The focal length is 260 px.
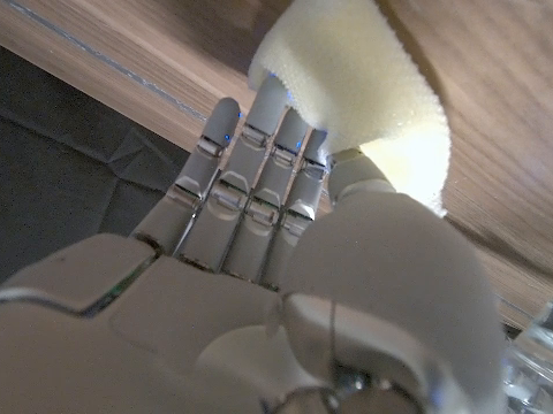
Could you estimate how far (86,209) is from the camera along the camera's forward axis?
450 mm

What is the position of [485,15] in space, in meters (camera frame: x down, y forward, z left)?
(-0.048, 0.076, -0.056)

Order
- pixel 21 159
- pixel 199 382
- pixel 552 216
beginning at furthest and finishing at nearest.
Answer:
pixel 21 159, pixel 552 216, pixel 199 382

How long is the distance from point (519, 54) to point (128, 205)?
529mm

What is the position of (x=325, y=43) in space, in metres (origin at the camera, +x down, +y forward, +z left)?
(-0.054, 0.095, -0.017)

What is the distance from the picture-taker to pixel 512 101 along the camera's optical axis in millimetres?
98

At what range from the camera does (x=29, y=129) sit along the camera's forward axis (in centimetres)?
42.0

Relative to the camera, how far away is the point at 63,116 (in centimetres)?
43.6

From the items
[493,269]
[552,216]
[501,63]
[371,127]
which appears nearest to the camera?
[501,63]

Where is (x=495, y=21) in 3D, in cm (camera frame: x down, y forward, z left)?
(-4.7, 7.7, -5.9)

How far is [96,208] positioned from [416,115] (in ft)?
1.73

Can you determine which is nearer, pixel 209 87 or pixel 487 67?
pixel 487 67

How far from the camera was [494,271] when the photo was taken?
1.012 feet

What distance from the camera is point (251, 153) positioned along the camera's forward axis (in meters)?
0.11

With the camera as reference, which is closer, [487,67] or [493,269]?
[487,67]

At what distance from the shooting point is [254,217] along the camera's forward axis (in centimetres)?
11.2

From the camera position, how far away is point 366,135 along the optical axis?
4.37 inches

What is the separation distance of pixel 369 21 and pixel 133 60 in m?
0.20

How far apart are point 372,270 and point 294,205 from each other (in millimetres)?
62

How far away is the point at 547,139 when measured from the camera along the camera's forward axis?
0.351ft

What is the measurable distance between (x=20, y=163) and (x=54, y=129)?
0.08 m

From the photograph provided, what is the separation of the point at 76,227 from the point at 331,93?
1.732ft
